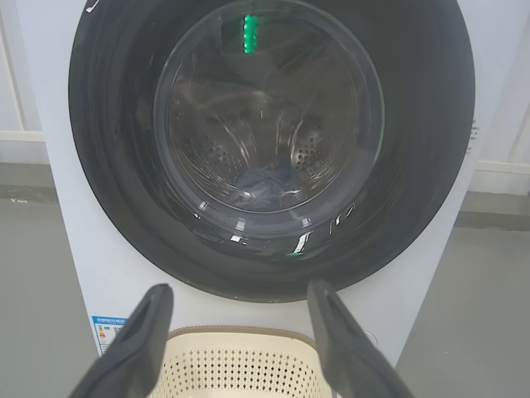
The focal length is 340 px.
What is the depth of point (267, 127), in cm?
46.3
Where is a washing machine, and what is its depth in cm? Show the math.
Position in the image: (267, 118)
Edges: (53, 176), (470, 176)
Size in the image = 470 − 53 = 417 px
Real size ≈ 57.1 cm
Depth = focal length × real size / size in the image = 340 × 57.1 / 417 = 46.6 cm
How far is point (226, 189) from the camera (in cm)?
49.8
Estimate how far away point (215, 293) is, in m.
0.509
